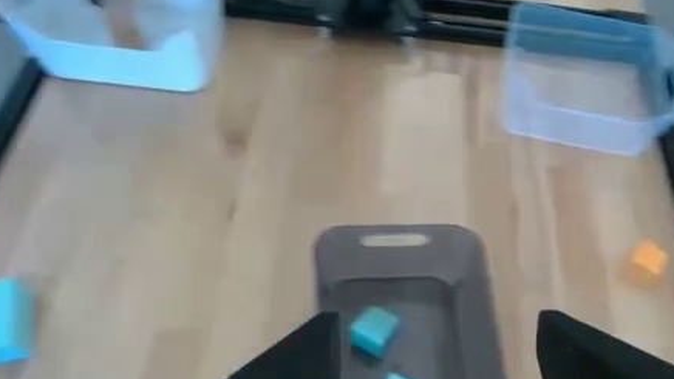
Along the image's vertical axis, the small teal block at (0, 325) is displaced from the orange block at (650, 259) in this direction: down.
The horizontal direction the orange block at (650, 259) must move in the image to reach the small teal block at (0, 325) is left.
